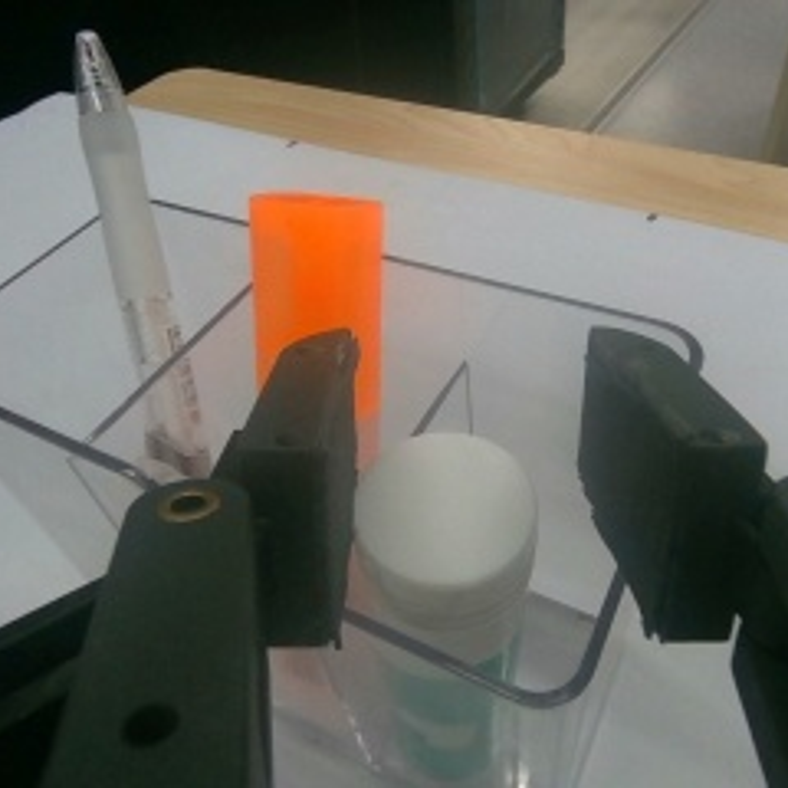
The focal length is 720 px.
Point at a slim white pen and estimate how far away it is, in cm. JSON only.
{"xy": [126, 215], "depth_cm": 15.1}
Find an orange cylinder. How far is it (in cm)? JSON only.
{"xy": [313, 297], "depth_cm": 12.8}
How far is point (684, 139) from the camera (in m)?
1.75
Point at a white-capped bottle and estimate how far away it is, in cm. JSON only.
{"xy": [448, 526], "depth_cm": 8.8}
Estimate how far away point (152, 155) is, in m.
0.40
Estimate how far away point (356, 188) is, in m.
0.35
